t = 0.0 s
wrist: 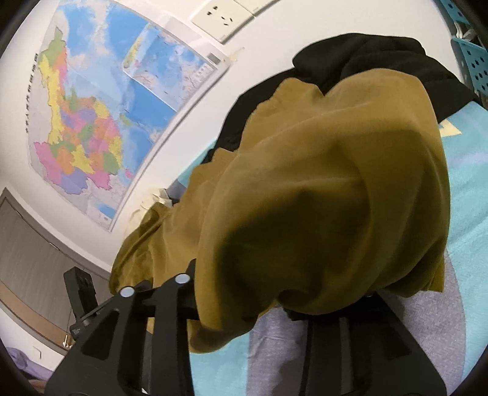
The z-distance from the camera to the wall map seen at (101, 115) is 36 centimetres.
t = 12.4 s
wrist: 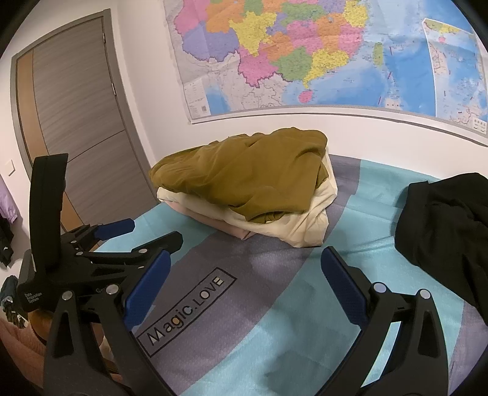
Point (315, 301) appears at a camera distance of 18 centimetres.
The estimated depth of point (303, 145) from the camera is 28 centimetres.
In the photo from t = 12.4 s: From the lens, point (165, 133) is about 94 centimetres away.
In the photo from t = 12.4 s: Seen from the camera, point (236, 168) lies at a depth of 27 centimetres.
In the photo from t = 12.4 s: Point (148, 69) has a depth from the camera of 72 centimetres.
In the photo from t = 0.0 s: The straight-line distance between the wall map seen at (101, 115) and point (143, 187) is 27 centimetres.
